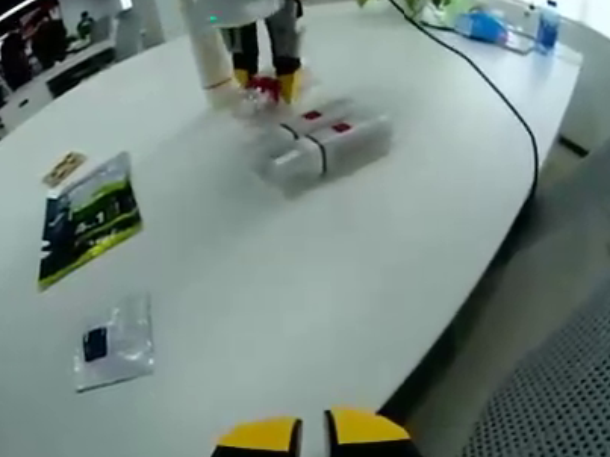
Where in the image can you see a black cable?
[489, 83]

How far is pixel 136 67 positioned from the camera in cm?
71.6

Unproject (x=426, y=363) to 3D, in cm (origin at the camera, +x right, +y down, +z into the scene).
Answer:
(6.9, 7.5, 16.1)

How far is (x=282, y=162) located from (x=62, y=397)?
0.776 feet

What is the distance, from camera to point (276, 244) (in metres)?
0.218

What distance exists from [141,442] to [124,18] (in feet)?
8.061

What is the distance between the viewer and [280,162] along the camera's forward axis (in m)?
0.250

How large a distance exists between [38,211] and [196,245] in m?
0.259

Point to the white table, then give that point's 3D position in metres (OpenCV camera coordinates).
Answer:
(277, 282), at (-0.017, 0.033, 0.196)

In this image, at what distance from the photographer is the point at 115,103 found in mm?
506

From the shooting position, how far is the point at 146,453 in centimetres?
12.4

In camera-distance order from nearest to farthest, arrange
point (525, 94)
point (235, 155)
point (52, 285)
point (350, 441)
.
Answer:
point (350, 441), point (52, 285), point (235, 155), point (525, 94)

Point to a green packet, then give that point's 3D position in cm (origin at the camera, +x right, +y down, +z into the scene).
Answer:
(88, 217), at (-20.8, -1.7, 26.0)

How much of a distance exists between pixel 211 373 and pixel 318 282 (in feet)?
0.274

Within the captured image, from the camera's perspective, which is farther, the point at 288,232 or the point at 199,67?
the point at 199,67

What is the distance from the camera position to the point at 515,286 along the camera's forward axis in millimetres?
187

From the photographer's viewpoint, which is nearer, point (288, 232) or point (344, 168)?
point (288, 232)

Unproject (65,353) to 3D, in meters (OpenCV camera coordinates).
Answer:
(-0.170, 0.081, 0.167)

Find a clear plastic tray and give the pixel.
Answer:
(117, 339)

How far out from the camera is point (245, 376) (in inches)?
6.12

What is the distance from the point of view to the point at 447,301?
0.578 feet

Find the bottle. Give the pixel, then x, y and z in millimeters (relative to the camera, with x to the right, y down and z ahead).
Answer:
[264, 87], at (-46, -159, 334)
